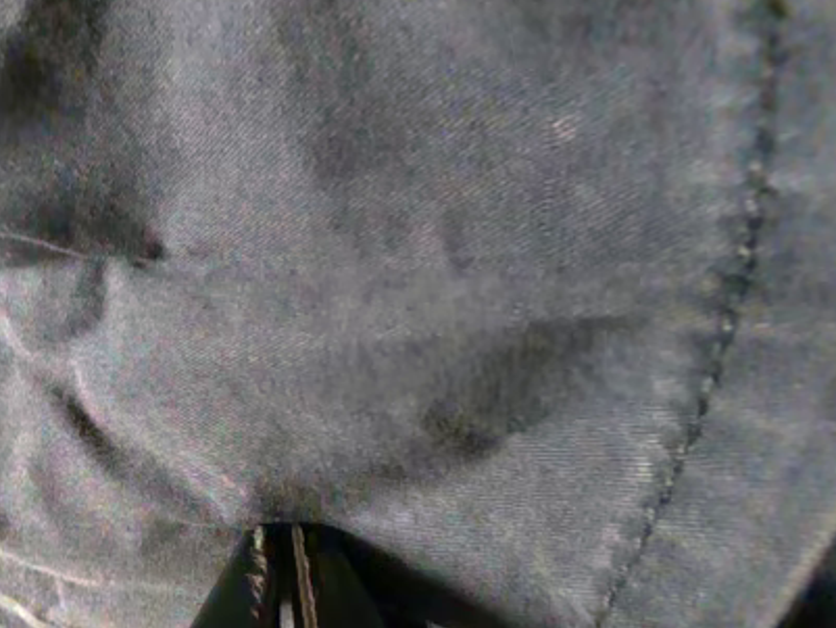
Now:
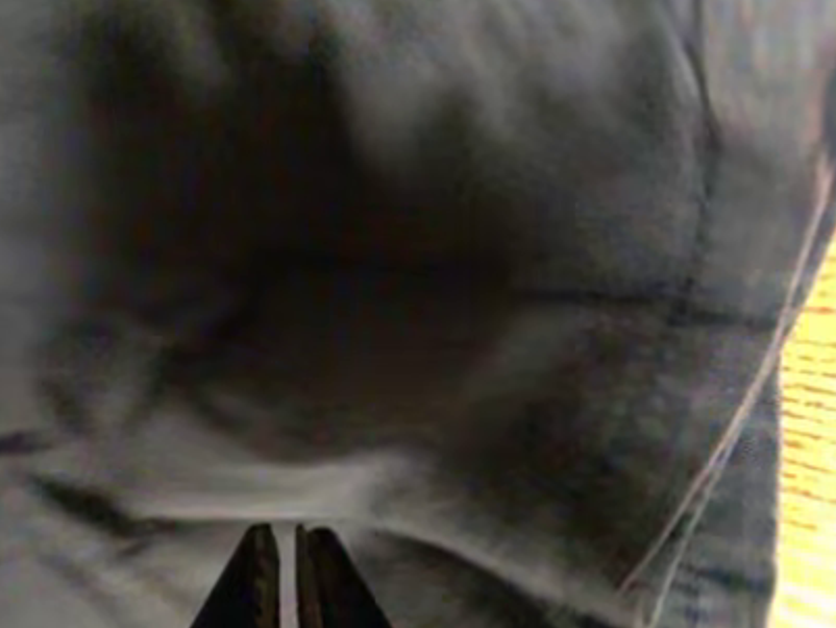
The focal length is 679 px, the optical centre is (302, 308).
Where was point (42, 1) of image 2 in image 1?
out of view
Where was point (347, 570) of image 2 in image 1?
on the gripper
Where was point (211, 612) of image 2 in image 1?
on the gripper
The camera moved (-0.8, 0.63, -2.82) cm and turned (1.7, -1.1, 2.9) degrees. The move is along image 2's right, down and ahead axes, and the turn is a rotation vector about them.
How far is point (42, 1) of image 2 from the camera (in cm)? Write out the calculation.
Same point in image 1: out of view, so can't triangulate
Depth by eye ≈ 14.0 cm
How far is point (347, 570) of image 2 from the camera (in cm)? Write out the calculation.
Same point in image 1: it moves with the camera, so can't triangulate
Depth by eye ≈ 7.7 cm
